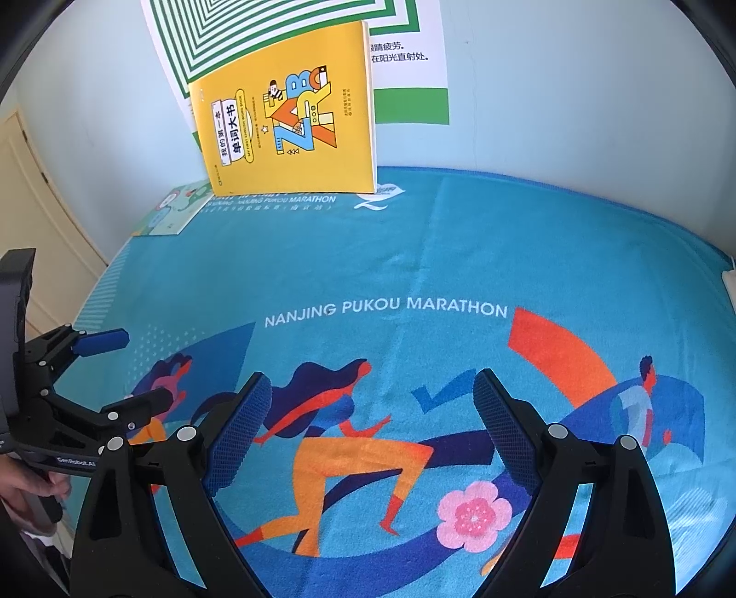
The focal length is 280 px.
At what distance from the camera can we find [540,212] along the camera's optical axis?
28.1 cm

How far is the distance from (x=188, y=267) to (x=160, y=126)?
42.1 centimetres

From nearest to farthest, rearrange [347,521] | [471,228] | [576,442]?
[576,442] < [347,521] < [471,228]

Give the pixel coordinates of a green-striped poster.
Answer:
(405,55)

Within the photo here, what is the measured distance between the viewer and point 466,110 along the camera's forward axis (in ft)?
0.921

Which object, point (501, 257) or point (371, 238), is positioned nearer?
point (501, 257)

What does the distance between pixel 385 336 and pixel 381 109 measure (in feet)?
0.973

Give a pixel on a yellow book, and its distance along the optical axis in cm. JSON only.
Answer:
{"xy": [290, 115], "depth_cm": 31.2}

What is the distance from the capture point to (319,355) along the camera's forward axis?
22.3 centimetres

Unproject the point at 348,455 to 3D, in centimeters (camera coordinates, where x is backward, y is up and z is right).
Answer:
(-17.2, -10.6, -1.6)

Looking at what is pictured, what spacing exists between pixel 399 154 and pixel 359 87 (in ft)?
0.409

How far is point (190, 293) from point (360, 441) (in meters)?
0.273

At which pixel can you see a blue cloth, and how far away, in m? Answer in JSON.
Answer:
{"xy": [460, 239], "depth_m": 0.275}

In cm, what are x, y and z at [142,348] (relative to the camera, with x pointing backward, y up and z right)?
(-26.3, -6.0, -28.7)

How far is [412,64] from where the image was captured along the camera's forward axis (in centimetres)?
25.0

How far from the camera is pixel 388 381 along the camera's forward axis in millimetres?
201

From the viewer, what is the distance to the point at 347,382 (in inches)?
8.10

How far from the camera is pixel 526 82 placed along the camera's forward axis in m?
0.220

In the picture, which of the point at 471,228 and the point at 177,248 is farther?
the point at 177,248

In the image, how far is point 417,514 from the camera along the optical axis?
0.459 feet
